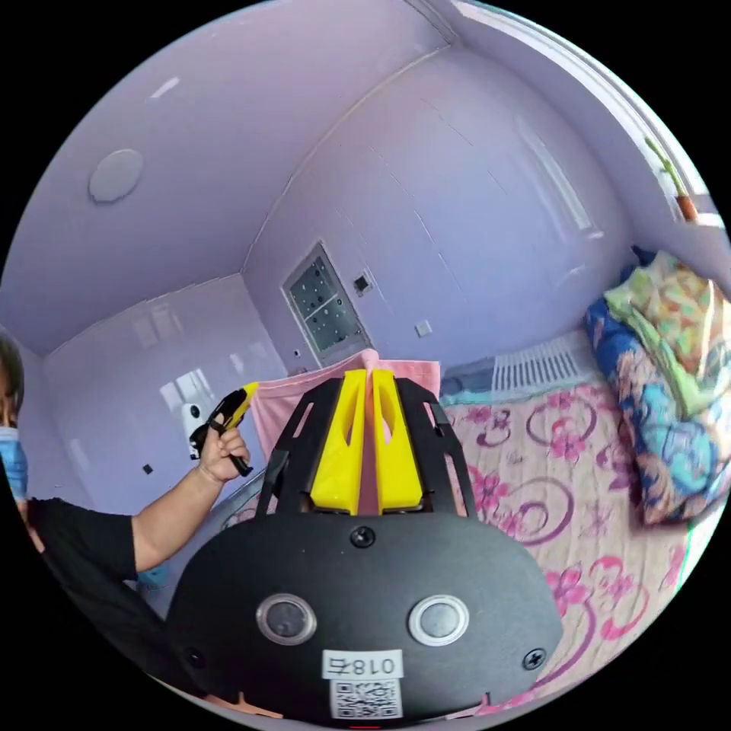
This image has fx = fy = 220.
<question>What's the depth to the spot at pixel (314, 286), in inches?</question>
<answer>87 inches</answer>
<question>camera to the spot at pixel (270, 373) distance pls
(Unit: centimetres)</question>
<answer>312 centimetres</answer>
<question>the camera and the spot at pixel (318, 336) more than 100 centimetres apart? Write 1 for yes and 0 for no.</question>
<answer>1</answer>
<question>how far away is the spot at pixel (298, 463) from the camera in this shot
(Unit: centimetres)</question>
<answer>7 centimetres</answer>
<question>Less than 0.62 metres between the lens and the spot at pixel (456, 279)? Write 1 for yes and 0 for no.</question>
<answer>0</answer>
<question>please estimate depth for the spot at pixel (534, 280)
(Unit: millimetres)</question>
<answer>1026 millimetres</answer>
